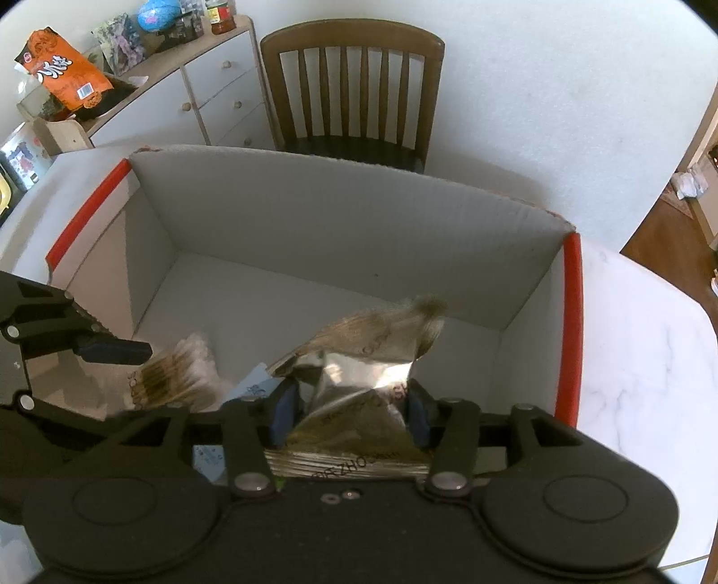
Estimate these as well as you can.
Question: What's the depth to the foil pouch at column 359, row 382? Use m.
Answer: 0.127 m.

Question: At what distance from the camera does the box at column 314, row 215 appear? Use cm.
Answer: 18.5 cm.

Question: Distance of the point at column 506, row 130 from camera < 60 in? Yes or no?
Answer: Yes.

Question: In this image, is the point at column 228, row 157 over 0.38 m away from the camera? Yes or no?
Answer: No.

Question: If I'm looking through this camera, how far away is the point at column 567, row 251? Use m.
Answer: 0.127 m.

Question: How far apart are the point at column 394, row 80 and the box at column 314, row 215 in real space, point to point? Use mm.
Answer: 765 mm.

